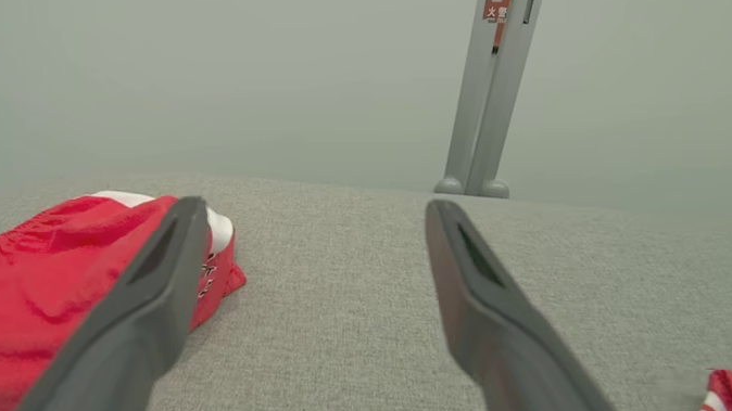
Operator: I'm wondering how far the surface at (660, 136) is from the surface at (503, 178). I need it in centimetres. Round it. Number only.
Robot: 22
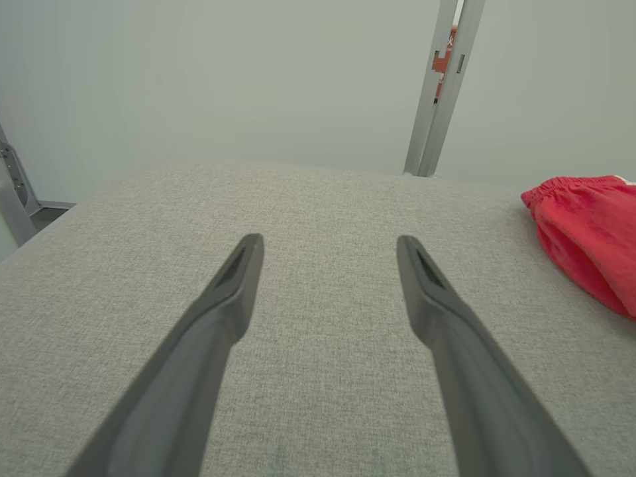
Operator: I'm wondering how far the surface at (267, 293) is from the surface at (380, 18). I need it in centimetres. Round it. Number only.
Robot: 60
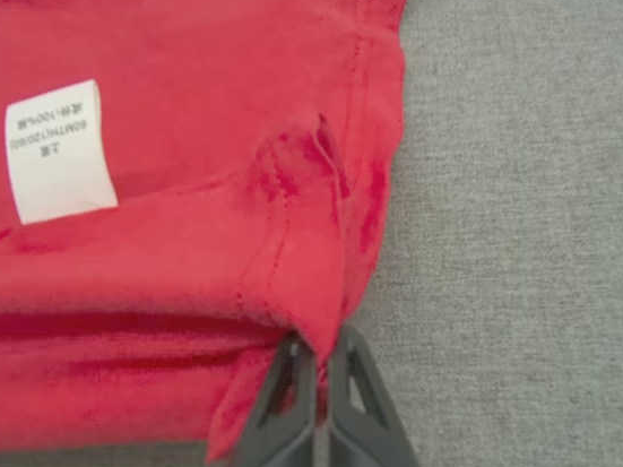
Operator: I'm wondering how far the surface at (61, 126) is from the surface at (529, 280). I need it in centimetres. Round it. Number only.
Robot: 13
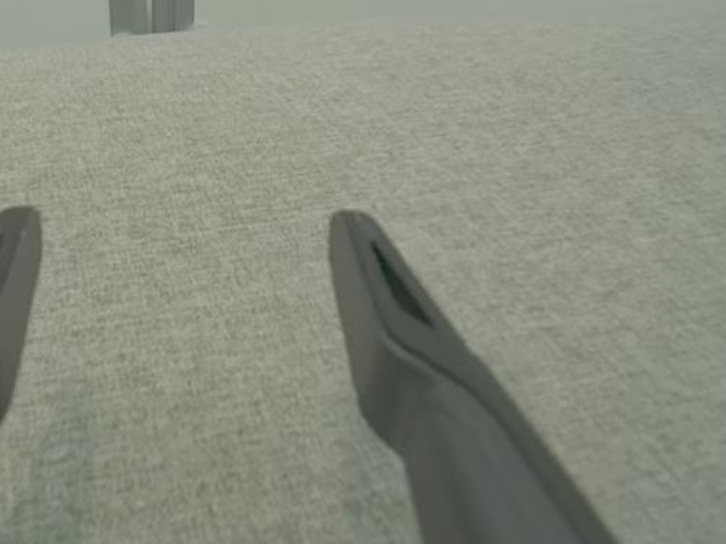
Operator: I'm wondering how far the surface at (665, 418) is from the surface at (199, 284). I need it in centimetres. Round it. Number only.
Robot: 9
